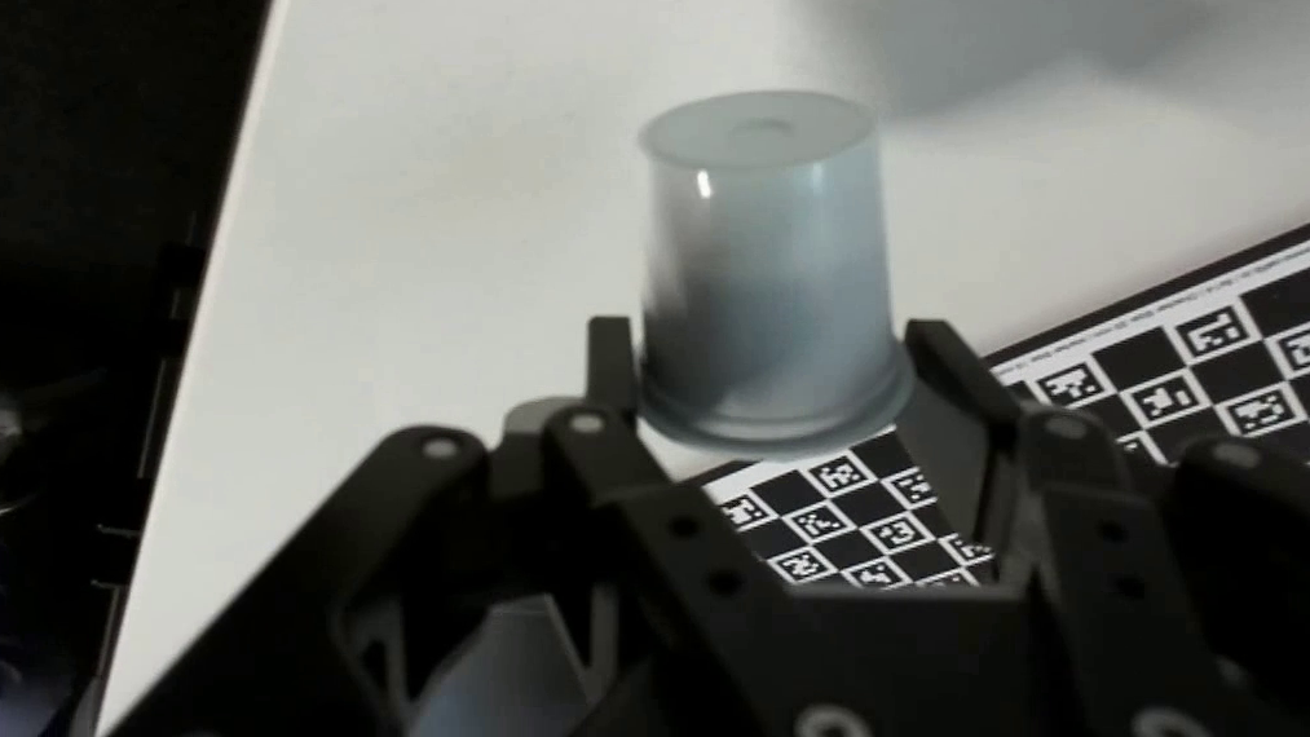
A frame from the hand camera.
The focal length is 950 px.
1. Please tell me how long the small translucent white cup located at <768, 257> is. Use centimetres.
6
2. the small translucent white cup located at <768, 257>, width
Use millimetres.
38
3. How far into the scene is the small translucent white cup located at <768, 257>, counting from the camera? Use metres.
0.14
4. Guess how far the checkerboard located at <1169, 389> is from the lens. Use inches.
11
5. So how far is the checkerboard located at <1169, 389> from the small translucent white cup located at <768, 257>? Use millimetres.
214
